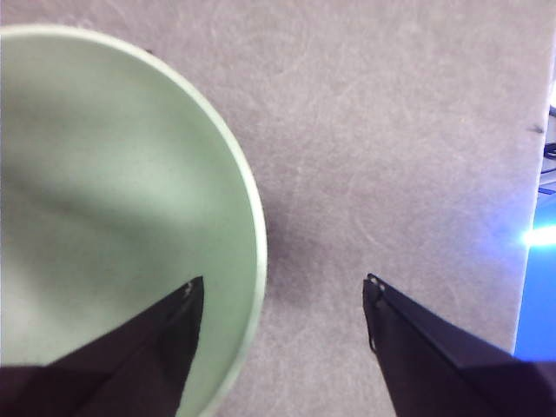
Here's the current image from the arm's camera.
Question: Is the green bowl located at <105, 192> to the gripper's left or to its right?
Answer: Left

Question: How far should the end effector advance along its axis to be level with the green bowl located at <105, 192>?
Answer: 3.1in

